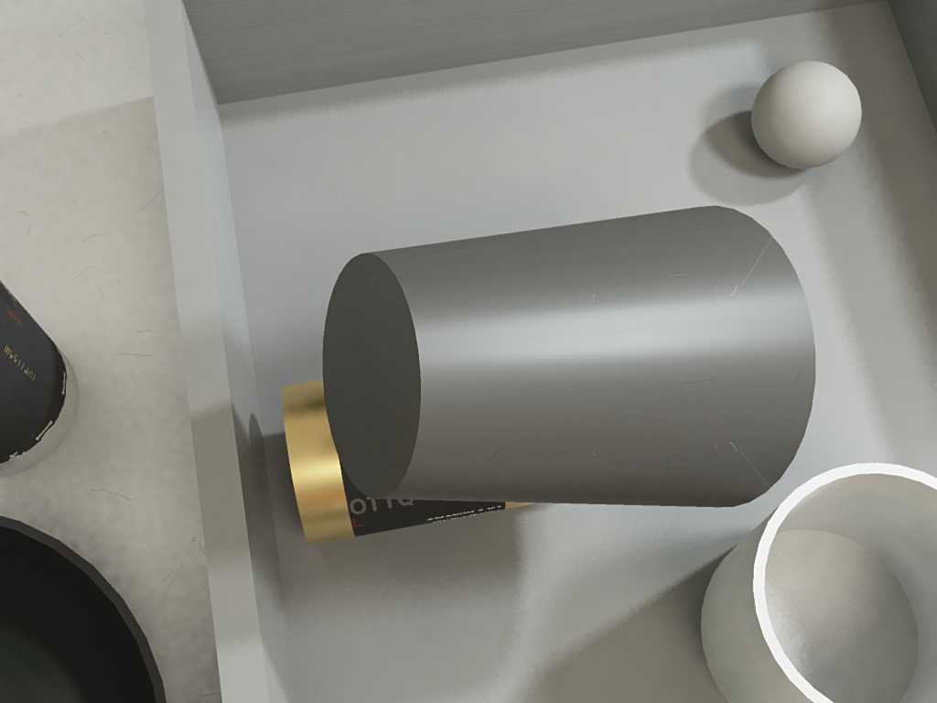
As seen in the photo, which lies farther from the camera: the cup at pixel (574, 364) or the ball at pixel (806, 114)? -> The ball is farther.
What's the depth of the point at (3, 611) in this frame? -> It's roughly 403 millimetres from the lens.
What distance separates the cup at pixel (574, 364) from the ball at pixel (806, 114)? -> That's roughly 195 millimetres.
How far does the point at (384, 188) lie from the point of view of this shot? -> Close to 471 millimetres.
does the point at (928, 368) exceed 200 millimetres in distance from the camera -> Yes
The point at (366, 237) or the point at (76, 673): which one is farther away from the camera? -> The point at (366, 237) is more distant.
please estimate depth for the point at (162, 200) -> 472 millimetres from the camera.
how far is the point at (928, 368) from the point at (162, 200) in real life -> Estimated: 294 millimetres.
